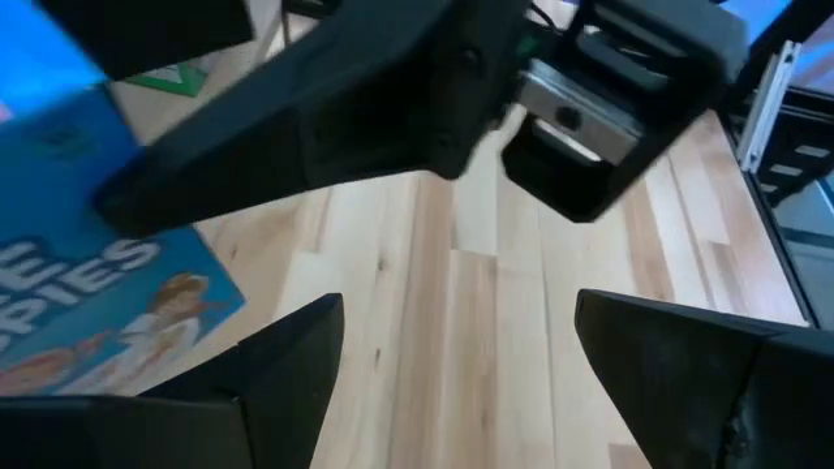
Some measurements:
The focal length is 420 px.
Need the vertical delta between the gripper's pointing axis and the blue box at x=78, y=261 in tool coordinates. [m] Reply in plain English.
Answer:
A correction of 0.026m up.
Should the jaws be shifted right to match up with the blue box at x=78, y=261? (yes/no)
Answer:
No
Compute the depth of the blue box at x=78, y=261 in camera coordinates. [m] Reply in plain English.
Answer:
It's about 0.075m away.
